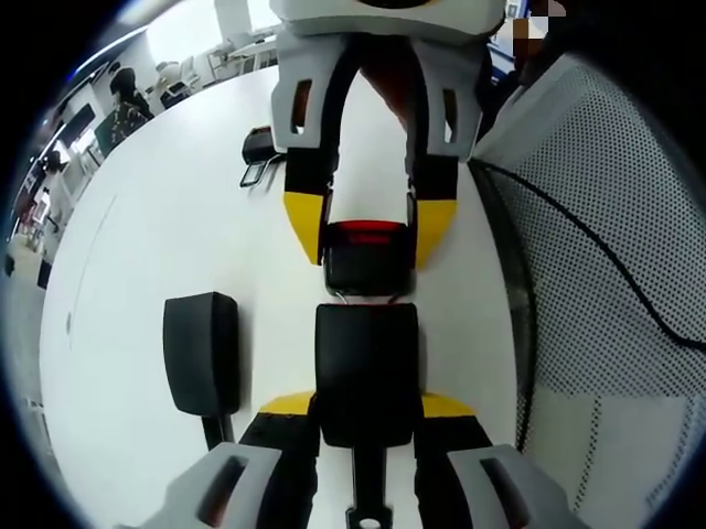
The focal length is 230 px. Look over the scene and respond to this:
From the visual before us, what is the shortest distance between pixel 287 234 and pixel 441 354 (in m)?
0.129

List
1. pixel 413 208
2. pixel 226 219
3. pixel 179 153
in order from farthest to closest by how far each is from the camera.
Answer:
pixel 179 153, pixel 226 219, pixel 413 208

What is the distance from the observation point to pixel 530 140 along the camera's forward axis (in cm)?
13.5

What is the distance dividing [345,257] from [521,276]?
130 mm

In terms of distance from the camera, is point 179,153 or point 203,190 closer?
point 203,190

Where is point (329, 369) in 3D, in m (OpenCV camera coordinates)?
(-0.015, 0.041, 0.101)

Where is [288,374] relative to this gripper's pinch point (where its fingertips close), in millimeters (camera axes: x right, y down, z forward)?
(-46, -4, 7)

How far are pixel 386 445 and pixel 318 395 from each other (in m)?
0.042

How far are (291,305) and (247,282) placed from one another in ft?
0.121

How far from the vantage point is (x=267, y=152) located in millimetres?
177

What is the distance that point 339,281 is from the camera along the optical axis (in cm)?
12.8

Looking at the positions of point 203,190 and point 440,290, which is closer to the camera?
point 440,290

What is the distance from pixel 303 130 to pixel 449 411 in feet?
0.448

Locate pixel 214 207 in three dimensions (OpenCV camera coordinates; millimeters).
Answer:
(-129, -64, 168)

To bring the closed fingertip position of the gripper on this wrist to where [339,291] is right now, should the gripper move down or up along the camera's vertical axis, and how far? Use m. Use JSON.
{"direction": "up", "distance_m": 0.052}

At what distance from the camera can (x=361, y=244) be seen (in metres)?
0.130

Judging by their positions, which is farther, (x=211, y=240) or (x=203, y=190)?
(x=203, y=190)

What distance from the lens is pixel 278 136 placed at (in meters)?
0.091

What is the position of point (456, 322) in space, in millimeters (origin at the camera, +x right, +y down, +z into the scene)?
(58, 26, 134)

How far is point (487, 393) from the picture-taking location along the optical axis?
0.383ft

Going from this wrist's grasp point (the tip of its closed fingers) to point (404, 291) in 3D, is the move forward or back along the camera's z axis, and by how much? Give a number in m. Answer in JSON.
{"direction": "forward", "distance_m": 0.025}

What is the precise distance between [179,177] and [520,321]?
0.357 metres

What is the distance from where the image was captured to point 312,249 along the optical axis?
0.132m

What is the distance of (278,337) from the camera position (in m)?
0.131

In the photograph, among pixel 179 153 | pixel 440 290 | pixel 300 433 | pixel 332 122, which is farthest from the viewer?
pixel 179 153

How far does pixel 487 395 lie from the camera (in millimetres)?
116

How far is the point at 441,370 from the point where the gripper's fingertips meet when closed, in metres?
0.044
